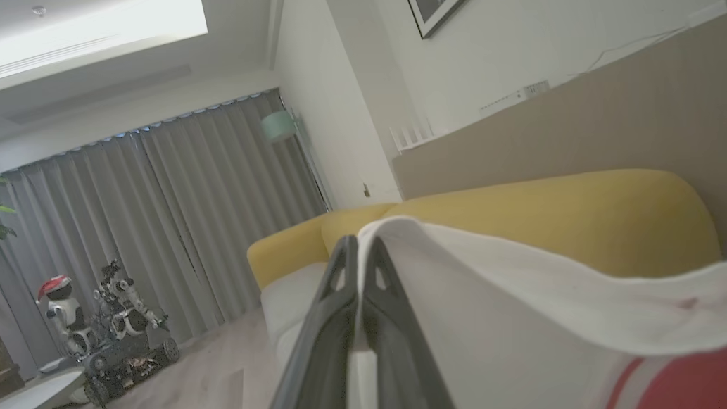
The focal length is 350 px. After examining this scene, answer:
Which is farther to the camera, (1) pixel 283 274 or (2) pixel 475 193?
(1) pixel 283 274

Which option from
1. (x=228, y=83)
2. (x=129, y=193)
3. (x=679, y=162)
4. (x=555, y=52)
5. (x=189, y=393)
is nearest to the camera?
(x=679, y=162)

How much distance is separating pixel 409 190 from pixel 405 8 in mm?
904

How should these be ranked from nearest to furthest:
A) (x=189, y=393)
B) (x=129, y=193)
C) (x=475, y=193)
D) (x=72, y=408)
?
(x=475, y=193) < (x=189, y=393) < (x=72, y=408) < (x=129, y=193)

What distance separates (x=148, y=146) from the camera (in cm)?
326.1

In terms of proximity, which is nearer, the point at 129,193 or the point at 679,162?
the point at 679,162

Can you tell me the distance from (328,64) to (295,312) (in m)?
1.491

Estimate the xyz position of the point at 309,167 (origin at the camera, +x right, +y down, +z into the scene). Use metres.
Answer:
(-0.581, -0.393, 3.719)

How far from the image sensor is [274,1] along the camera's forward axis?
2.524 meters

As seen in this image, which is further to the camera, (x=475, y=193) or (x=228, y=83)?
(x=228, y=83)

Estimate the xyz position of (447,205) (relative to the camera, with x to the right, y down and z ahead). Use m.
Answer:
(0.262, 0.005, 1.074)

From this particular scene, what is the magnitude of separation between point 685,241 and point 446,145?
0.886m

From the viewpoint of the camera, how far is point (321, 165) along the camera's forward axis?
3.191 metres

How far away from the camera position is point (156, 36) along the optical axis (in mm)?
2519

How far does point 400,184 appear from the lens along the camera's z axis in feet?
6.325

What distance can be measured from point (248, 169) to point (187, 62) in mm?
1093

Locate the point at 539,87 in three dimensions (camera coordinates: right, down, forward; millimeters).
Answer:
(561, -373, 1108)

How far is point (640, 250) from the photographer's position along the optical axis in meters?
0.568

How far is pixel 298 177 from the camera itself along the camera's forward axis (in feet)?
12.050

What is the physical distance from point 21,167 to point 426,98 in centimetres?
356.9

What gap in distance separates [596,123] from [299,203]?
121.98 inches

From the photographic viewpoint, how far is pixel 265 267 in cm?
272.4

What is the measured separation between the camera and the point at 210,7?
2.449m
